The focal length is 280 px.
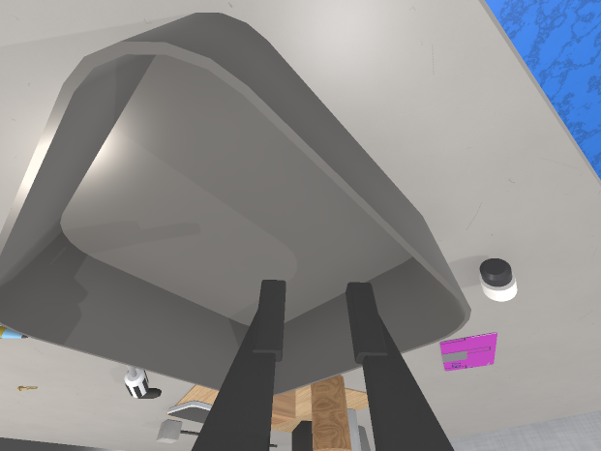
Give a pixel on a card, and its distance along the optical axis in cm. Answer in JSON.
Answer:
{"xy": [468, 351], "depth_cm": 30.2}

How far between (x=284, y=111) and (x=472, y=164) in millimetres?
120

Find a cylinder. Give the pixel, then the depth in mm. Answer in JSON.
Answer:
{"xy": [330, 417], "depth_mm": 304}

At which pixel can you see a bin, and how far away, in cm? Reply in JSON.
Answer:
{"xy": [209, 216], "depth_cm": 16.6}

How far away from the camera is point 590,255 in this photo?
0.649ft

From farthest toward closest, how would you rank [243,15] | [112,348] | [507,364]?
1. [507,364]
2. [112,348]
3. [243,15]

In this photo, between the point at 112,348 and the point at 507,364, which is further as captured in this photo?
the point at 507,364

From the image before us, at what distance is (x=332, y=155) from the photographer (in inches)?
3.46

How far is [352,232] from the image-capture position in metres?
0.18

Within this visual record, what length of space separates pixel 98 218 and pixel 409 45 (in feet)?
0.62

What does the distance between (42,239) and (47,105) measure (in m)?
0.08

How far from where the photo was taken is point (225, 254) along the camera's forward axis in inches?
7.42

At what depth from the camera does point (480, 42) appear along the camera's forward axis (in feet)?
0.36

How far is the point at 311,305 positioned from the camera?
23.3 cm

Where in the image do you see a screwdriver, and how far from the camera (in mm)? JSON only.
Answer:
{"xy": [136, 381], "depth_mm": 312}

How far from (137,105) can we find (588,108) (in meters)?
1.43

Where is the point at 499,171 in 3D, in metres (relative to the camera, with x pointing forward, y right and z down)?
(0.150, 0.108, -0.029)

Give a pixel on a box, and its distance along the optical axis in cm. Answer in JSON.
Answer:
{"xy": [303, 440], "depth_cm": 46.6}

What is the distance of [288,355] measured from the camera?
22.7cm

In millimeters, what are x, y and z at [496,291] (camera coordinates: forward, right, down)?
(192, 136, 46)

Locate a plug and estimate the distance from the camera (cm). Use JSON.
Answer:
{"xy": [497, 280], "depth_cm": 18.5}

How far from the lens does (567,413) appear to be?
18.66 inches

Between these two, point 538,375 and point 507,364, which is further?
point 538,375
